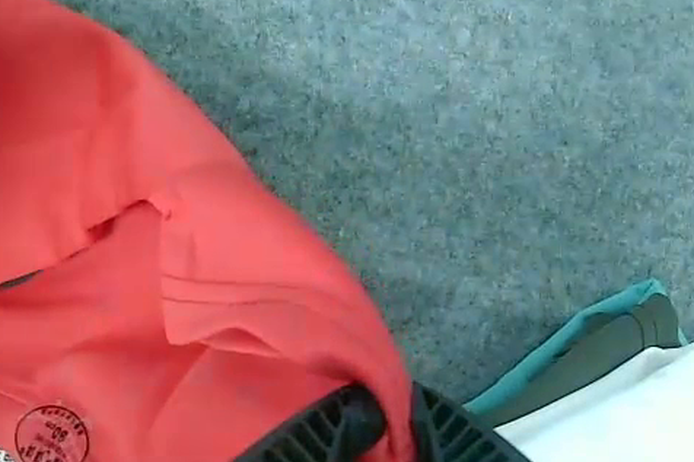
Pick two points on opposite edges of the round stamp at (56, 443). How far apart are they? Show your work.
Physical span ≈ 2.4 cm
Edges: (15, 443), (88, 443)
Apparent span = 88 − 15 = 73 px
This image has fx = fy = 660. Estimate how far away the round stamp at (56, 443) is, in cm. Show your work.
Distance from the camera = focal length × physical span ÷ apparent span = 660 × 2.4 ÷ 73 = 21.7 cm
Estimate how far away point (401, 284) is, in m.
0.299
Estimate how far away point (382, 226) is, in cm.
29.6
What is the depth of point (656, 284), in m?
0.311
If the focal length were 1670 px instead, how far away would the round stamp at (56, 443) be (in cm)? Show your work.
Distance from the camera = focal length × physical span ÷ apparent span = 1670 × 2.4 ÷ 73 = 54.9 cm
